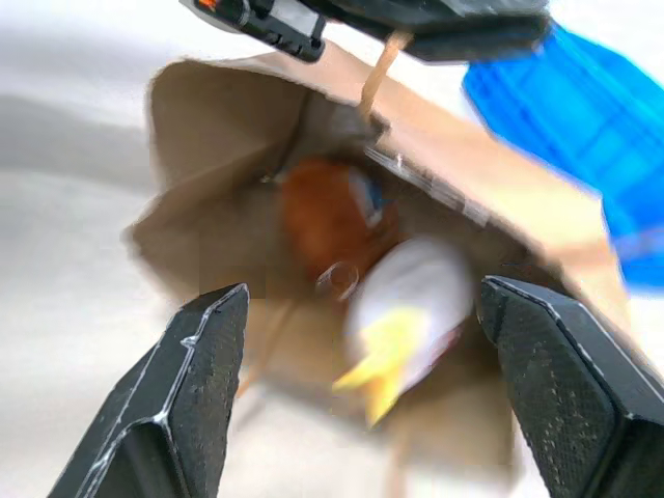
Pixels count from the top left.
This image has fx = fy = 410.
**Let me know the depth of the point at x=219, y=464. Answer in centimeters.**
7.4cm

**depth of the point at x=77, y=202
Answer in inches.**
8.7in

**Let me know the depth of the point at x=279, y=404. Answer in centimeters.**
18.1cm

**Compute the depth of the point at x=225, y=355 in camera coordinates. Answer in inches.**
3.3in

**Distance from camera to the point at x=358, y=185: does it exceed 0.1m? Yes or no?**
yes

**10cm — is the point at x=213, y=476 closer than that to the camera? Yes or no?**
yes

